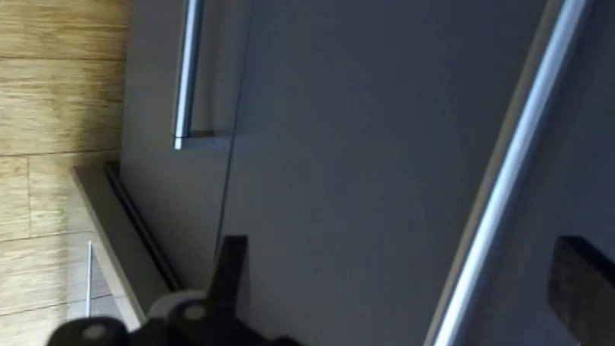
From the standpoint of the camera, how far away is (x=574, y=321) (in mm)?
146

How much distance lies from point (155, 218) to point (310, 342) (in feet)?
1.053

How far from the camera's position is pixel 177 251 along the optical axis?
58.8 centimetres

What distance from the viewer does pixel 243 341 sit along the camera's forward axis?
3.92 inches

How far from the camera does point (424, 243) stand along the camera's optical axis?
0.930 ft

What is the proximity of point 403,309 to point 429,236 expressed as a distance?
48 millimetres

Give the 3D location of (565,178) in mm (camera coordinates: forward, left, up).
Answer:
(217, -99, -2)

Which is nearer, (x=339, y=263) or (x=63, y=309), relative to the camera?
(x=339, y=263)

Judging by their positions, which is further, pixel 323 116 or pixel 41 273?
pixel 41 273

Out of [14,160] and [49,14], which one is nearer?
[49,14]

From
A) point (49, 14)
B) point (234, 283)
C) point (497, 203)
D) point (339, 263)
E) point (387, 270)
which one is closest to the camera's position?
point (234, 283)

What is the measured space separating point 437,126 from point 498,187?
0.067 meters

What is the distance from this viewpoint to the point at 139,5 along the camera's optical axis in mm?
631

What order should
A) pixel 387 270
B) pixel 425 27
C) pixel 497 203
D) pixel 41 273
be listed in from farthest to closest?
pixel 41 273 → pixel 387 270 → pixel 425 27 → pixel 497 203

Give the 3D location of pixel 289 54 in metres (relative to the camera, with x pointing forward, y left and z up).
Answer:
(0.376, 0.012, 0.079)

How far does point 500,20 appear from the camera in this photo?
0.780 feet

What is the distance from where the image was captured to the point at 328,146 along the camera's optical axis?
0.348 metres

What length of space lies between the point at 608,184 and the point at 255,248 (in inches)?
11.26

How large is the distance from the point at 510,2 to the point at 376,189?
11.9 centimetres

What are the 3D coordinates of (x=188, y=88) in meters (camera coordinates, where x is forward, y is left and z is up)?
(0.454, 0.097, 0.068)

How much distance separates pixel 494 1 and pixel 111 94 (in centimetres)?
66.7

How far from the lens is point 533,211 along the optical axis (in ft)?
0.754

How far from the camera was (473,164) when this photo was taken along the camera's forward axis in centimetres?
25.4
